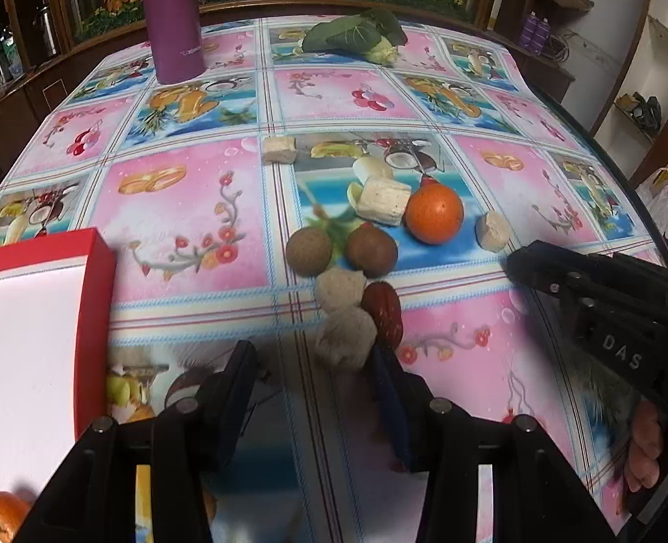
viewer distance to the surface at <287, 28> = 13.5 in
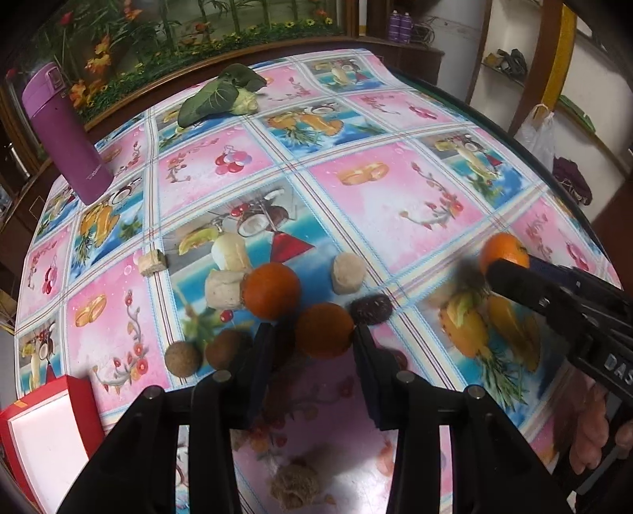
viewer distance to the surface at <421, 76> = 41.1 in
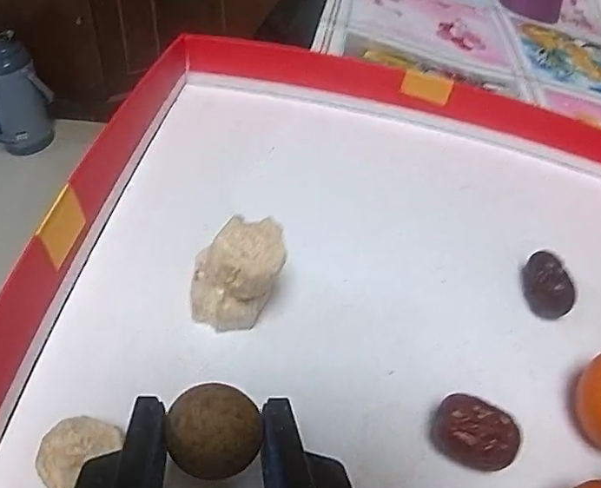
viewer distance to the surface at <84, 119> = 62.1 in
